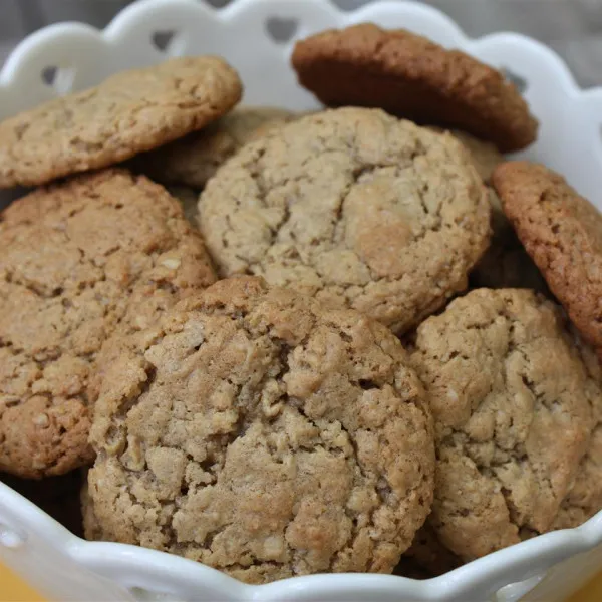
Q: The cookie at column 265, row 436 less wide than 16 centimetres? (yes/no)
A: Yes
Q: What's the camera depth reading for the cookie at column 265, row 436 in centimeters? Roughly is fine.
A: 25 centimetres
